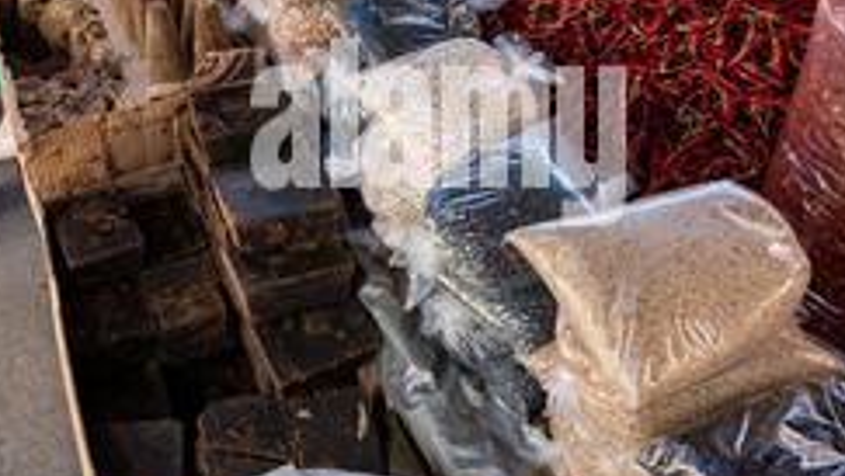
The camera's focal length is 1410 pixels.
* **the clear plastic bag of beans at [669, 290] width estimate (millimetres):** 226
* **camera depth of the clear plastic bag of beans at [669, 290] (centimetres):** 125.6
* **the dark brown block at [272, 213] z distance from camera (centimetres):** 164.1
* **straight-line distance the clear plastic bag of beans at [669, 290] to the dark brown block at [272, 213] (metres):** 0.556
